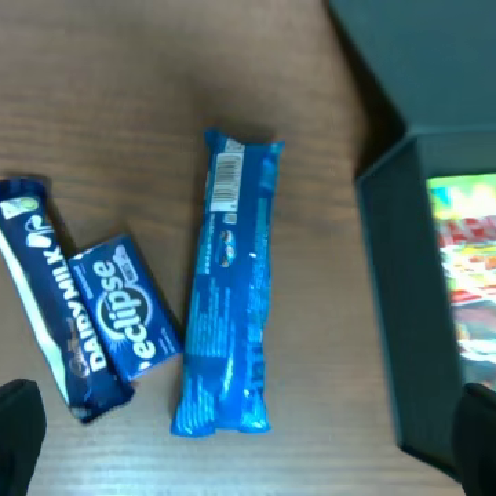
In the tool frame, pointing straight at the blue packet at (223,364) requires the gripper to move down.
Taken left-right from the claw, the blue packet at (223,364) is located 1.1cm to the left.
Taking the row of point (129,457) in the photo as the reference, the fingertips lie above it.
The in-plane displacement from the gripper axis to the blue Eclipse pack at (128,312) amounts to 6.6cm to the left and 7.3cm down.
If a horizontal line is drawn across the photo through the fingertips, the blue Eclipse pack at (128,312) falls above it.
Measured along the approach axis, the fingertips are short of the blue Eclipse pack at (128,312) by 14.3cm.
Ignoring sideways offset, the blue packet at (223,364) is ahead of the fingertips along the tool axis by 12.0cm.
